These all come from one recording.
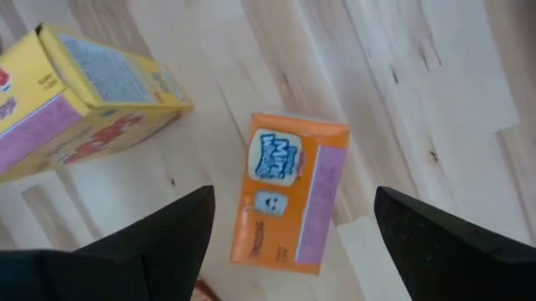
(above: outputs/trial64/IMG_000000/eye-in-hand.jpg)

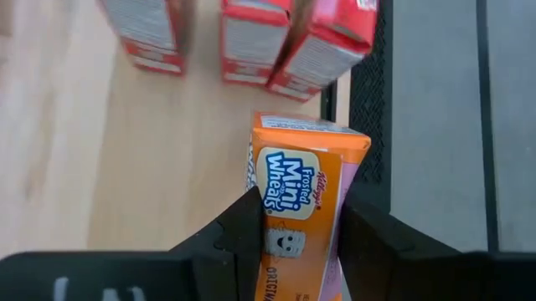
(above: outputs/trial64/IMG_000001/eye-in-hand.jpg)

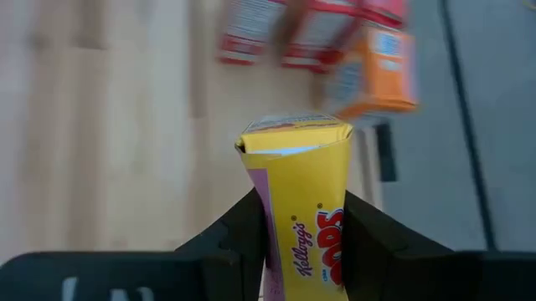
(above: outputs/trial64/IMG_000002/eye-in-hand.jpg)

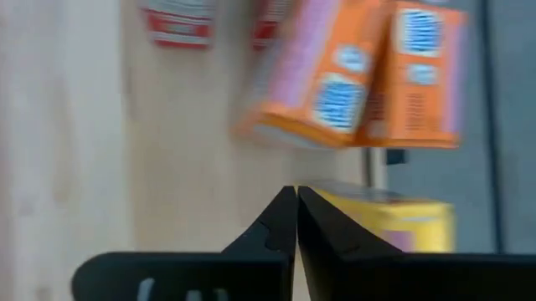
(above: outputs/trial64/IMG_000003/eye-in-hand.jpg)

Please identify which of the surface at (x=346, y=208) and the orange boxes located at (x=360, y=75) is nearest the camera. the orange boxes located at (x=360, y=75)
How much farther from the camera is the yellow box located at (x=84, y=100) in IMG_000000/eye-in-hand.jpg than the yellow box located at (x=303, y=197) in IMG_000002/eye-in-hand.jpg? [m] 0.036 m
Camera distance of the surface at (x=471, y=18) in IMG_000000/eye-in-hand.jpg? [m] around 0.205 m
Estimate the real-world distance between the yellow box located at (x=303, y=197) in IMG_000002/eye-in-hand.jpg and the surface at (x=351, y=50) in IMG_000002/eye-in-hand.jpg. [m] around 0.227 m
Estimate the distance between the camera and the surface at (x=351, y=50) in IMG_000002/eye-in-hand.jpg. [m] around 0.265 m
